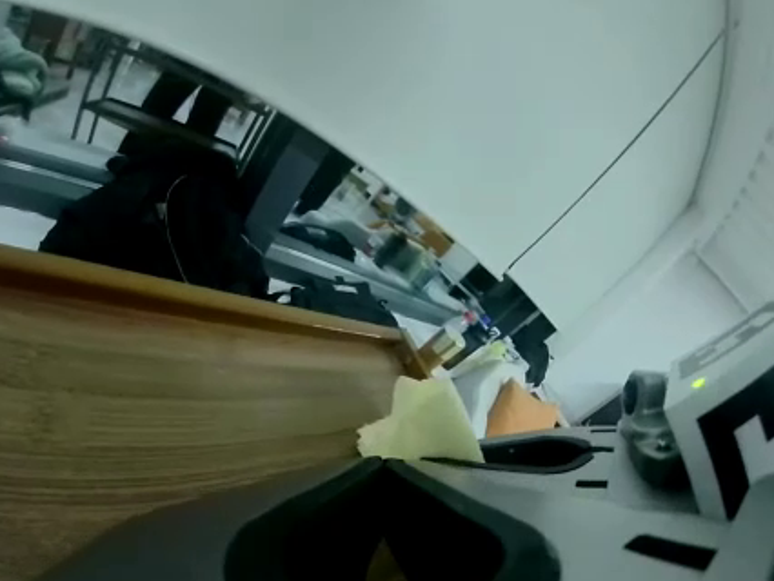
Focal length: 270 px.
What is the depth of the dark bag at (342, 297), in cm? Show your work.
Real span ≈ 24.8 cm
Edges: (296, 288), (383, 306)
Apparent span = √((383 − 296)² + (306 − 288)²) = 89 px
Distance = focal length × real span ÷ apparent span = 270 × 24.8 ÷ 89 = 75.2 cm
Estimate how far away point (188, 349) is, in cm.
11.5
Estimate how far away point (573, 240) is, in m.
1.02
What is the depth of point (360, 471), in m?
0.10
